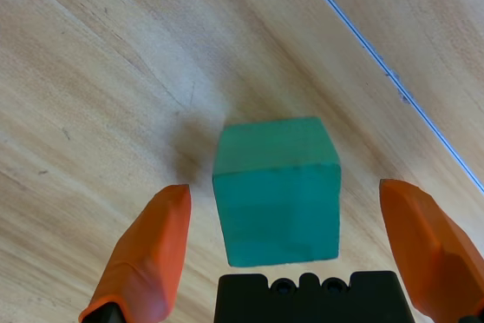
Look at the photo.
### What width must the gripper clear to close on the green cube seen at [276, 168]?
0.039 metres

